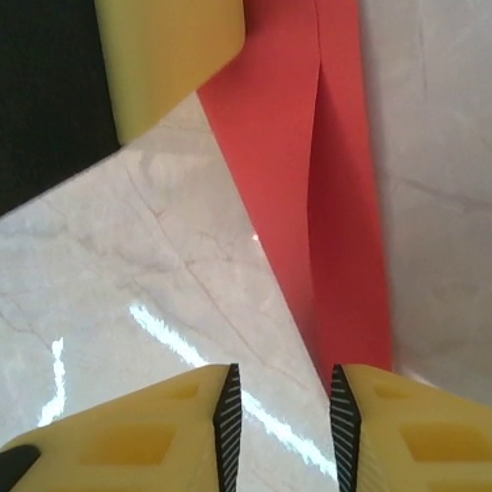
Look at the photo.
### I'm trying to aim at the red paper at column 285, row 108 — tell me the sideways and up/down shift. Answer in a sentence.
In the plane normal to the approach direction, the tool must move to align with the red paper at column 285, row 108 by 0 millimeters left and 43 millimeters up.

